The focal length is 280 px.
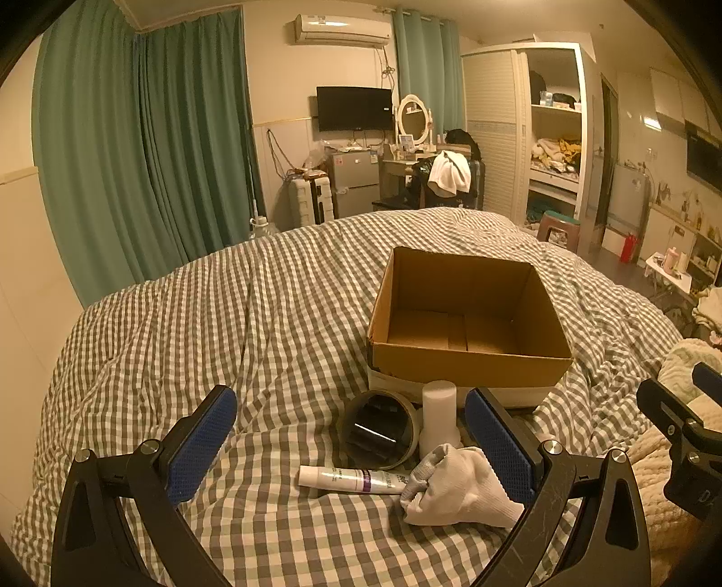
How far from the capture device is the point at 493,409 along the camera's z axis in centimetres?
8.7

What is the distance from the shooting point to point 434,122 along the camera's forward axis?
236.3 centimetres

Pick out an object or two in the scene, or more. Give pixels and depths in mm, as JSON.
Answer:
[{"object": "checked duvet", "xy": [226, 316], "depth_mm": 480}, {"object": "small tube", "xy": [350, 479], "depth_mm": 214}, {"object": "white sock", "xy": [460, 488], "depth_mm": 163}, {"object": "white cylindrical bottle", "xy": [439, 417], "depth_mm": 231}, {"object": "cardboard box", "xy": [469, 316], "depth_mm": 412}]

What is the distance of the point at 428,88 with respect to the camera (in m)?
2.142

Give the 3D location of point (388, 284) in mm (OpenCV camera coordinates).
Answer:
(48, -29, 348)

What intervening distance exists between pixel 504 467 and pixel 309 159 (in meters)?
2.472

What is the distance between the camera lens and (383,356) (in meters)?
0.252

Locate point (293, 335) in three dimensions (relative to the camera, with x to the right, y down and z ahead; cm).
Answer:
(-8.9, 4.4, 43.0)

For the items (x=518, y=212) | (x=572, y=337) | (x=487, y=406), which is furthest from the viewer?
(x=518, y=212)

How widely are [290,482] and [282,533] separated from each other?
0.187 ft

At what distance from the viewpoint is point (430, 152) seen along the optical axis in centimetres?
232.4

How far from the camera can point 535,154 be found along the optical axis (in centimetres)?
203.4

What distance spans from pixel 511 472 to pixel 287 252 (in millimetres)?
631

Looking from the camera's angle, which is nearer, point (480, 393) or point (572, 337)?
point (480, 393)

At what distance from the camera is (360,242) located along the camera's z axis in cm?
63.7

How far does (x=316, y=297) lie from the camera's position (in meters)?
0.496

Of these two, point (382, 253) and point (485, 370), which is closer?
point (485, 370)

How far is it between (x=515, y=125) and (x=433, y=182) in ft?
5.337
